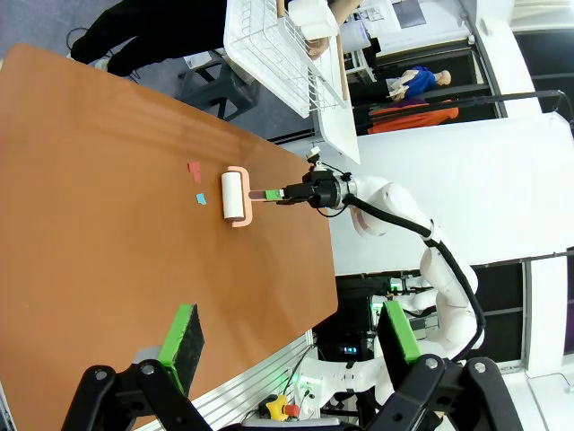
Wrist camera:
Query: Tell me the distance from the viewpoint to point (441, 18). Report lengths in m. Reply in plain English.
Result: The camera is separated from point (441, 18) by 3.16 m.
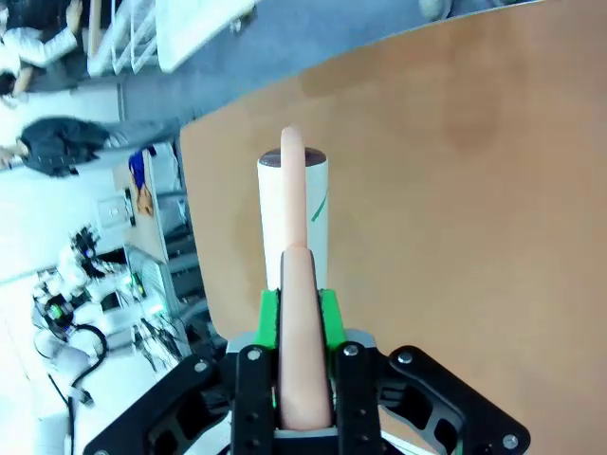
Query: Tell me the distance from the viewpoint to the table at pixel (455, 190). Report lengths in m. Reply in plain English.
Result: The camera is separated from the table at pixel (455, 190) by 0.35 m.
